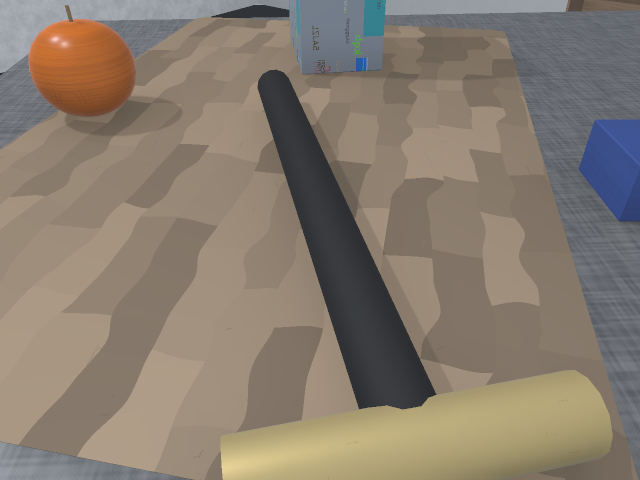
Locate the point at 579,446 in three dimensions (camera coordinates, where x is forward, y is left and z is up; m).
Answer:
(0.148, -0.074, -0.059)

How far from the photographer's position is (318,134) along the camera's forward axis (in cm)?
35.4

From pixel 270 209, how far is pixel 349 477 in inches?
6.57

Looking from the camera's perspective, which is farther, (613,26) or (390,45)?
(613,26)

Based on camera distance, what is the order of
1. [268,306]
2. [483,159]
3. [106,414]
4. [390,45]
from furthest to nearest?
[390,45], [483,159], [268,306], [106,414]

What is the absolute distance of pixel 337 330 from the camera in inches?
7.40

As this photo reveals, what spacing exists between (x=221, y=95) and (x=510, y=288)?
27.9cm

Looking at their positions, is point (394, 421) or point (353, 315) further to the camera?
point (353, 315)

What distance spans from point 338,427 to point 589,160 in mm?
235

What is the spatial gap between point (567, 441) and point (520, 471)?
0.052 feet

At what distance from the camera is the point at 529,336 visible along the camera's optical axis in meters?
0.21

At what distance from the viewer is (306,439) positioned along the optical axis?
0.14m

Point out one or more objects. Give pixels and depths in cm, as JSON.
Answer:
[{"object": "hammer", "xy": [393, 370], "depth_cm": 16.1}]

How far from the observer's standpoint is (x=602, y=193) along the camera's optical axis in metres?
0.28

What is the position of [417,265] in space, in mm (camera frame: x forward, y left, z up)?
(242, -45, -12)

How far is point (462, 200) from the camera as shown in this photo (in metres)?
0.29

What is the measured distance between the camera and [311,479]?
0.14 metres

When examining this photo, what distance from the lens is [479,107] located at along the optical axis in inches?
15.28
